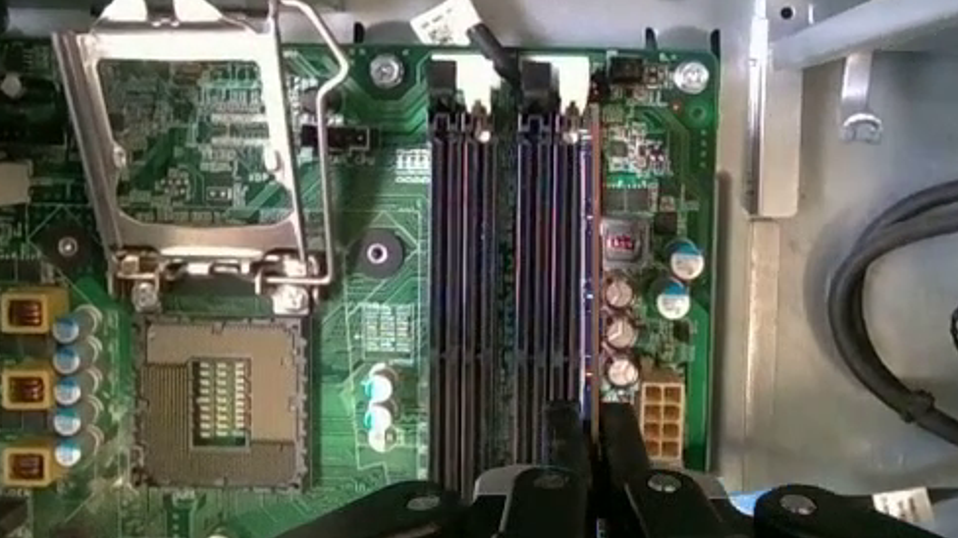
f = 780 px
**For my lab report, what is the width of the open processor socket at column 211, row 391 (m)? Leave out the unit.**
0.040

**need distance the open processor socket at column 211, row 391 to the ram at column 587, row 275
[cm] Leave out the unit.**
9.6

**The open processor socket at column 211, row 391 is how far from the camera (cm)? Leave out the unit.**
18.7

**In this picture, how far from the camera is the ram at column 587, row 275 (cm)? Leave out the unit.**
18.0

